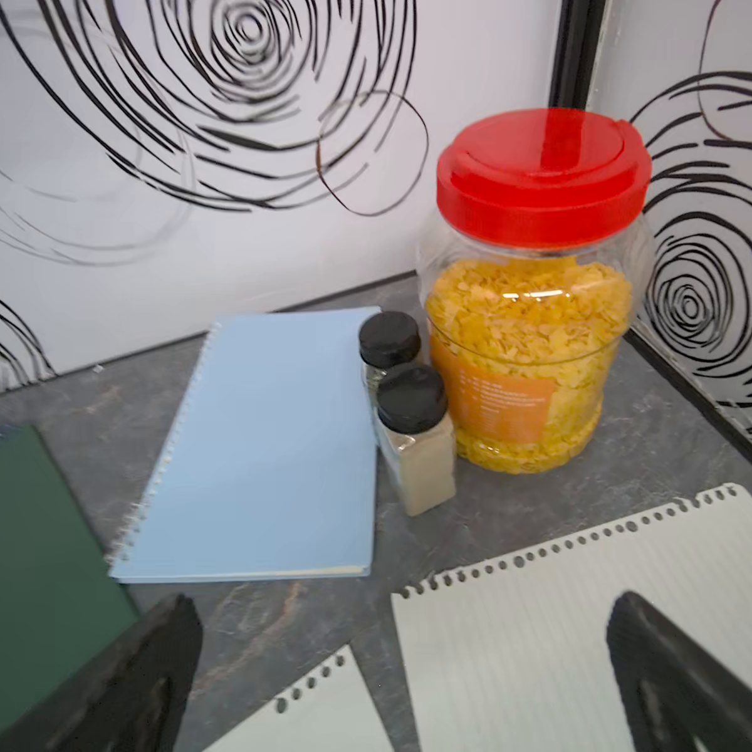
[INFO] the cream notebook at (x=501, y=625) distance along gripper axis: 10.4 centimetres.
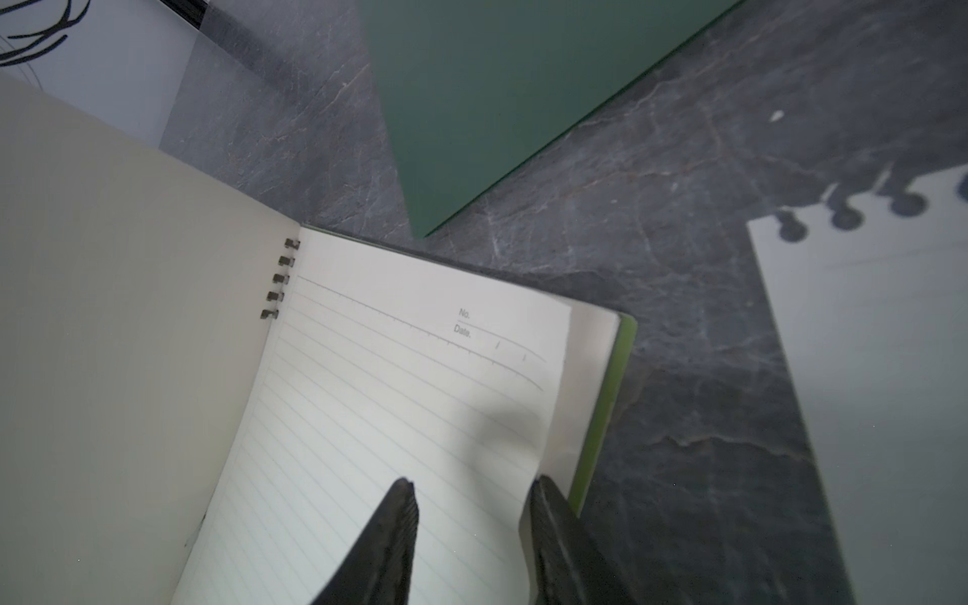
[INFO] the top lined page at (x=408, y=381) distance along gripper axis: 4.2 centimetres.
